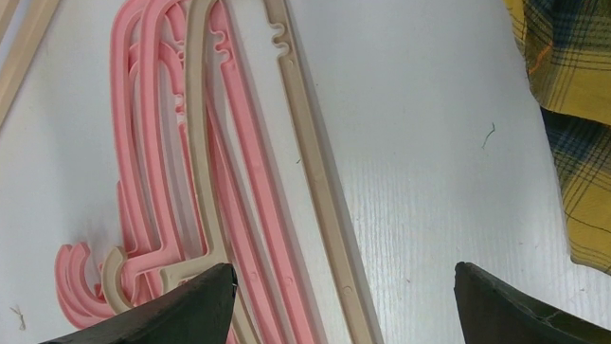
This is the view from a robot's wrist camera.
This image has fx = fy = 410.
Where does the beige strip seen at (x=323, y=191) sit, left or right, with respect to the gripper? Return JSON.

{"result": "left"}

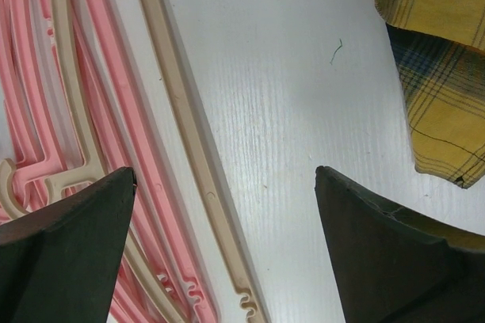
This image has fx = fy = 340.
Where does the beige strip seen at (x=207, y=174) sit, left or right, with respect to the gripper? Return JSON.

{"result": "left"}

